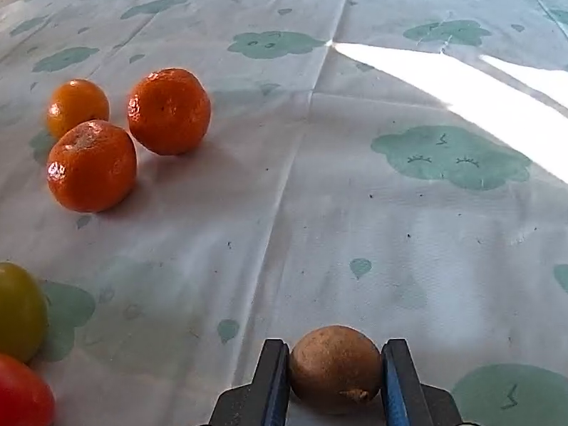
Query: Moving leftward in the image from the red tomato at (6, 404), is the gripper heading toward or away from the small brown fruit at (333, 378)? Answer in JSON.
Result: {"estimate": "away from"}
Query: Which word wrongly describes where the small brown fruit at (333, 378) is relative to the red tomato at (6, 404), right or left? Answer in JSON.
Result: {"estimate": "left"}
